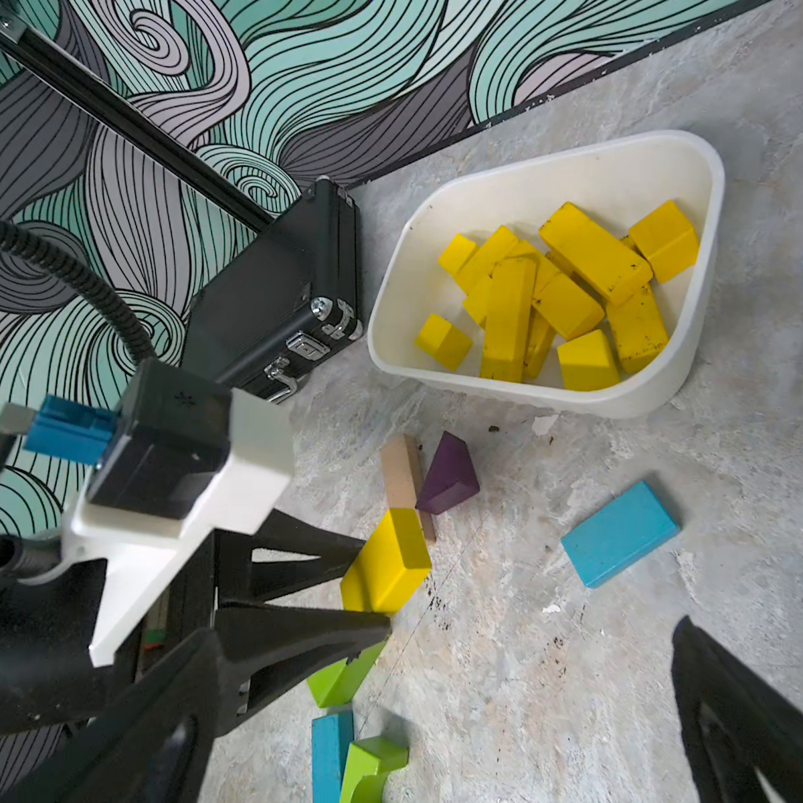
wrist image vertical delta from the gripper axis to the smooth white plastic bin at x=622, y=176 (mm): up by 76
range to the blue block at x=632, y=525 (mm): 252
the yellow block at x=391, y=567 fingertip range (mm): 105
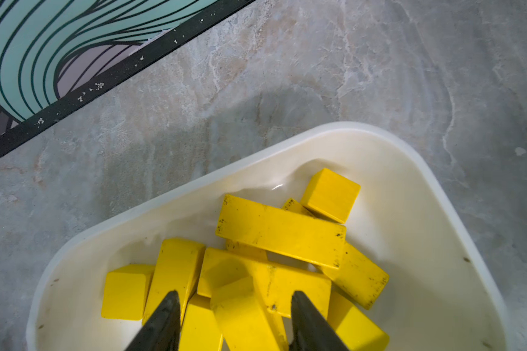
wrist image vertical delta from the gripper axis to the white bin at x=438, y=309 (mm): down by 38
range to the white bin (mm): 130
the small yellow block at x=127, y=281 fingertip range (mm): 97
